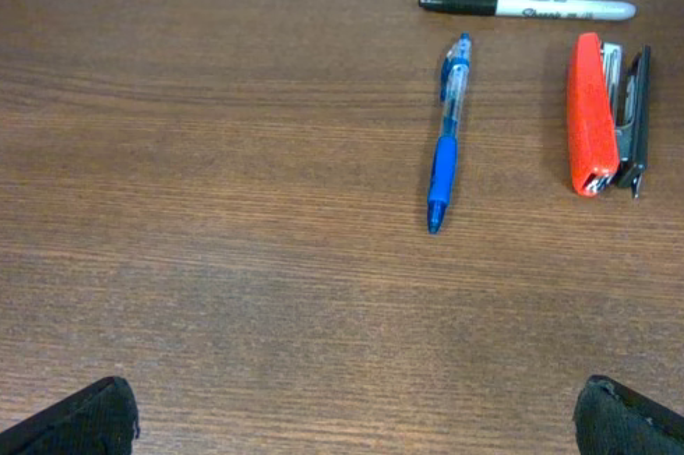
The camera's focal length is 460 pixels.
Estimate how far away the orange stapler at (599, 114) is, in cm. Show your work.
True size ≈ 3.9 cm
Edges: (568, 114), (646, 116)
Size in the image = √((646 − 568)² + (116 − 114)²) = 78 px
Depth = focal length × true size ÷ size in the image = 460 × 3.9 ÷ 78 = 23.0 cm
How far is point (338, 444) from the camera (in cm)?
18.6
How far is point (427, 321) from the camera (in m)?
0.21
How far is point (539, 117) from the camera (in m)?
0.26
